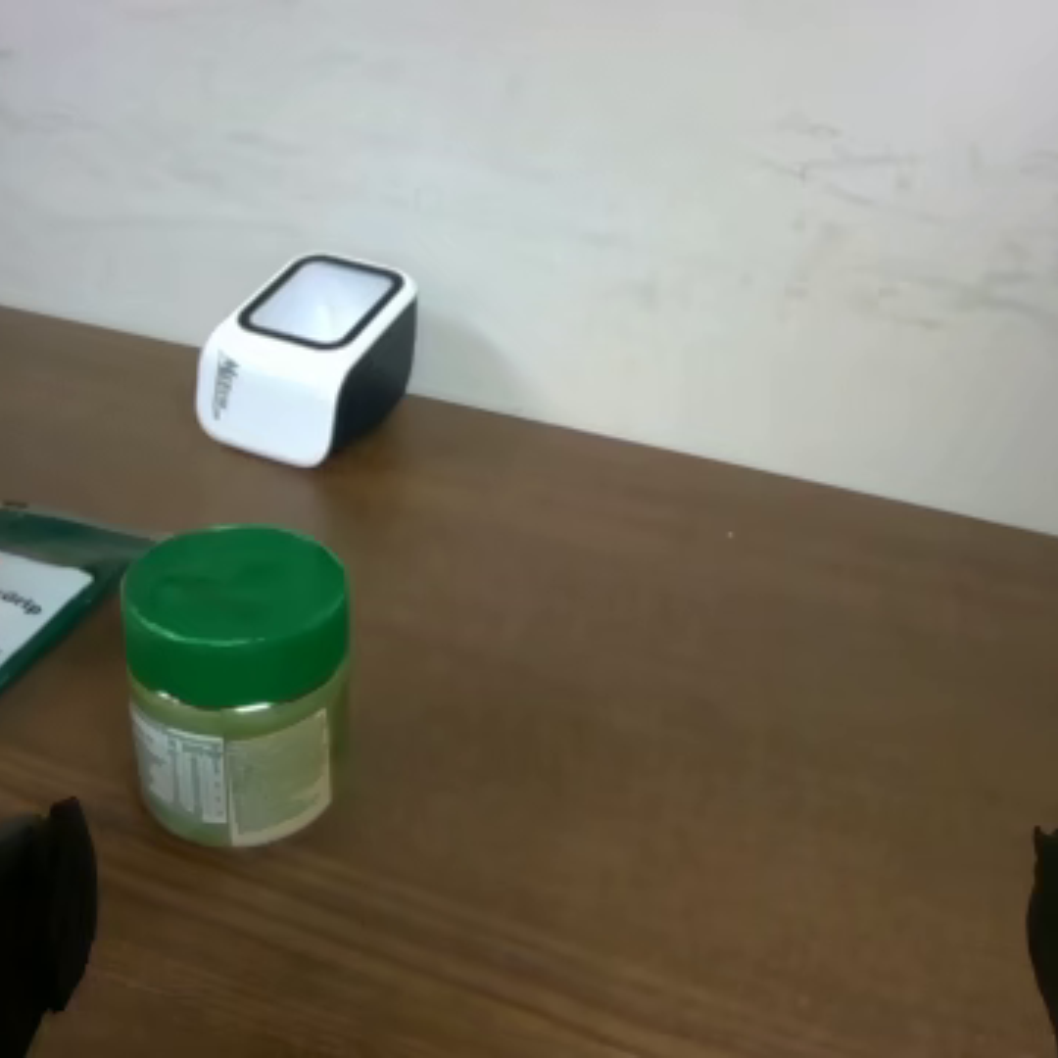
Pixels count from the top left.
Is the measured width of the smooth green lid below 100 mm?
Yes.
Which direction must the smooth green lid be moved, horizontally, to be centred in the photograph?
Right.
